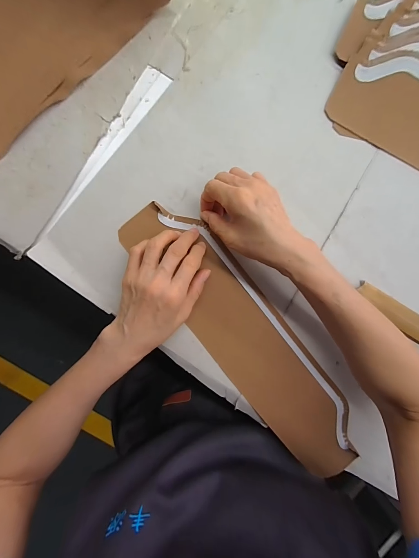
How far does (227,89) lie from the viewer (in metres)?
0.315

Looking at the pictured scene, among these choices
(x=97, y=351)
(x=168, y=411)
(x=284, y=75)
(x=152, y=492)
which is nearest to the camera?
(x=152, y=492)

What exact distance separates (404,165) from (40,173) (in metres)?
0.446

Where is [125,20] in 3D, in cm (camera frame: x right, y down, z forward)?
(-9.5, -29.2, 29.6)

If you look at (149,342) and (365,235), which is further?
(365,235)

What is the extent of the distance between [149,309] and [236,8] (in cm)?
37.2

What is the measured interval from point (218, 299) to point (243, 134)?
0.203m

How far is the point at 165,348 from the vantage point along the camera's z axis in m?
0.321

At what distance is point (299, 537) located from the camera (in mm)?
219

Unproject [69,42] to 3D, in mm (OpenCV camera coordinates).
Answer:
(-154, -261, 290)

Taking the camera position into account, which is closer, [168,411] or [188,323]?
[188,323]

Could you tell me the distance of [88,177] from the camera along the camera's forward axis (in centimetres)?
30.9

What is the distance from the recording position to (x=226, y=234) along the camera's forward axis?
0.278 metres

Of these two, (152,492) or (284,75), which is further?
(284,75)

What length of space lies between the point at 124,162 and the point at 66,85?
111 millimetres

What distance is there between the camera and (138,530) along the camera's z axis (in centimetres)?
22.0

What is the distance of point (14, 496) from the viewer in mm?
280

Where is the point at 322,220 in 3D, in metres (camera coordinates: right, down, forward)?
(0.144, -0.074, 0.335)

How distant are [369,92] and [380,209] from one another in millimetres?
148

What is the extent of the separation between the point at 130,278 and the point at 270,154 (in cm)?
22.2

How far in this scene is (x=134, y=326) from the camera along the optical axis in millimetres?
281

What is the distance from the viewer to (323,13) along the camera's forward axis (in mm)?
325

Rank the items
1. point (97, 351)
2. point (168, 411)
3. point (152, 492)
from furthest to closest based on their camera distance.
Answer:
point (168, 411) → point (97, 351) → point (152, 492)
